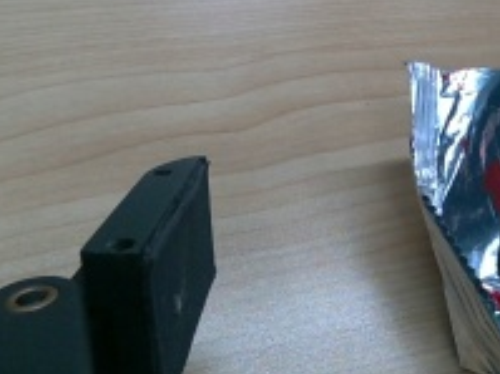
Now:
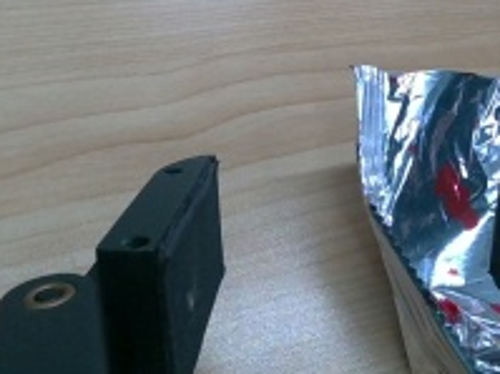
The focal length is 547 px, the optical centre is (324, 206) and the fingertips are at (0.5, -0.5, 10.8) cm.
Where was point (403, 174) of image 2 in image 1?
[454, 168]
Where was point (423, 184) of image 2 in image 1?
[473, 179]
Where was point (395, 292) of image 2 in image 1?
[445, 282]
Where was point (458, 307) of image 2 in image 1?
out of view
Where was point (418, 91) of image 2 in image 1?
[469, 88]
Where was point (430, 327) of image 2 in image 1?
[481, 316]
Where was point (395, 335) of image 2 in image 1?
[444, 324]
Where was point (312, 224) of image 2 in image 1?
[363, 216]
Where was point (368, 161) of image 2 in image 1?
[420, 154]
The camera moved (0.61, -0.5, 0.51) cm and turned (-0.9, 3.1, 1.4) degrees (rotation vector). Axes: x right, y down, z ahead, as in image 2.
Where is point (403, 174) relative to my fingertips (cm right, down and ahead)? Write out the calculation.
Same point in image 1: (454, 168)
Lens distortion: small
Without the rotation = (454, 168) rotated by (0.9, -3.1, -1.4) degrees = (422, 157)
Disparity in x = 422 - 403 = 19 px
Pixels from centre = 422 - 324 = 98 px
Depth = (focal length * move right - pixels from centre * move ahead) / disparity = (547 * 0.61 - 98 * 0.51) / 19 = (333.67 - 49.98) / 19 = 283.69 / 19 = 14.9 cm
Right of the camera = (x - centre x) * depth / focal length = (403 - 324) * 14.9 / 547 = 2.2 cm
Down from the camera = (y - centre y) * depth / focal length = (174 - 206) * 14.9 / 547 = -0.9 cm
From the fingertips = (right, down, depth) - fingertips = (2.2, -0.9, 14.9) - (0.5, -0.5, 10.8) = (1.7, -0.4, 4.1) cm
Between the fingers? no
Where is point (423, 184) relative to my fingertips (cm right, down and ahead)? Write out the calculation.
Same point in image 1: (473, 179)
Lens distortion: small
Without the rotation = (473, 179) rotated by (0.9, -3.1, -1.4) degrees = (441, 168)
Disparity in x = 441 - 423 = 18 px
Pixels from centre = 441 - 324 = 117 px
Depth = (focal length * move right - pixels from centre * move ahead) / disparity = (547 * 0.61 - 117 * 0.51) / 18 = (333.67 - 59.67) / 18 = 274 / 18 = 15.2 cm
Right of the camera = (x - centre x) * depth / focal length = (423 - 324) * 15.2 / 547 = 2.8 cm
Down from the camera = (y - centre y) * depth / focal length = (184 - 206) * 15.2 / 547 = -0.6 cm
From the fingertips = (right, down, depth) - fingertips = (2.8, -0.6, 15.2) - (0.5, -0.5, 10.8) = (2.3, -0.1, 4.4) cm
Between the fingers? no
